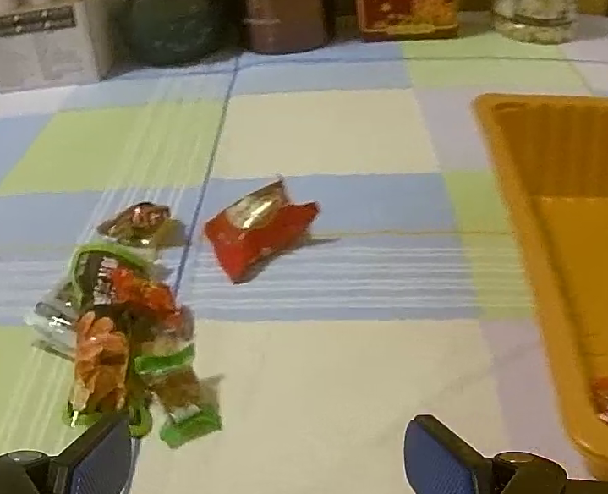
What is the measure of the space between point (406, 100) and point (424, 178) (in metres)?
0.128

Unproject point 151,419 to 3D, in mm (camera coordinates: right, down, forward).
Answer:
(-74, 84, 295)

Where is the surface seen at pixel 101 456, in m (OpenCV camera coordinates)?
(-0.036, 0.038, 0.106)

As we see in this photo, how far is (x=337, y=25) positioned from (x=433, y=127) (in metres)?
0.259

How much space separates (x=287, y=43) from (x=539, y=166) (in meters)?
0.340

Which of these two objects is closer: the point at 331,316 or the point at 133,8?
the point at 331,316

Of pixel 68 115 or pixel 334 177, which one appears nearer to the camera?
pixel 334 177

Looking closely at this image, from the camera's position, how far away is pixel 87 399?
286mm

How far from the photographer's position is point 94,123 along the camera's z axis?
1.841ft

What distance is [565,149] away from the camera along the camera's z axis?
0.394 meters

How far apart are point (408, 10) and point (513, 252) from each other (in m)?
0.359

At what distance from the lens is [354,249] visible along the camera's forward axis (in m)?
0.388

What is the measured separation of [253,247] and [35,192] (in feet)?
0.706

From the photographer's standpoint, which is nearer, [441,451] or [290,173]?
[441,451]

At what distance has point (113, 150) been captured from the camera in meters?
0.518

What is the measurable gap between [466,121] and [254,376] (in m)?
0.302

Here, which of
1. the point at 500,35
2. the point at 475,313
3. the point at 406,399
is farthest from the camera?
the point at 500,35

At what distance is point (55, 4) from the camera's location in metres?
0.584

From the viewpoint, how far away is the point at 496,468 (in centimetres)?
9.5

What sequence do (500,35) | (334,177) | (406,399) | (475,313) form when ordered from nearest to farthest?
(406,399), (475,313), (334,177), (500,35)

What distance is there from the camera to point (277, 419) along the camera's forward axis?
0.954ft

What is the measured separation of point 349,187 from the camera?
442mm

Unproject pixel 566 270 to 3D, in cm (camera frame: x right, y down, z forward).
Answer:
(15.6, 1.2, 35.3)
